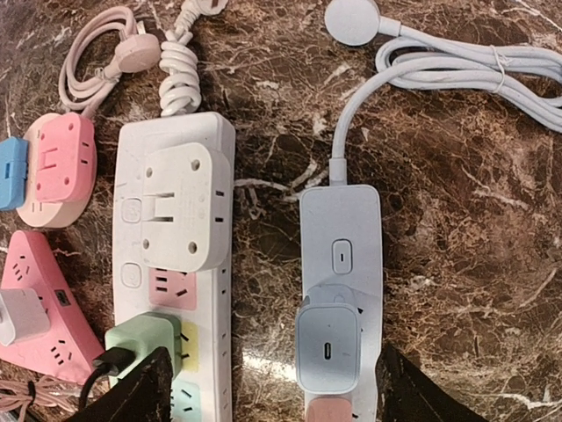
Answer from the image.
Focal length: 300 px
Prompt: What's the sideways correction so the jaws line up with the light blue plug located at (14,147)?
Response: For the light blue plug located at (14,147): 23.0 cm to the left.

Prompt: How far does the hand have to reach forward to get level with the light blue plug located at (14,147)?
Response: Approximately 13.7 cm.

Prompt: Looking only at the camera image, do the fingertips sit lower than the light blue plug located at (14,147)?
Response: Yes.

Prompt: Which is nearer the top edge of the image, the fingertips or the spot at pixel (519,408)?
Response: The fingertips are closer to the top edge than the spot at pixel (519,408).

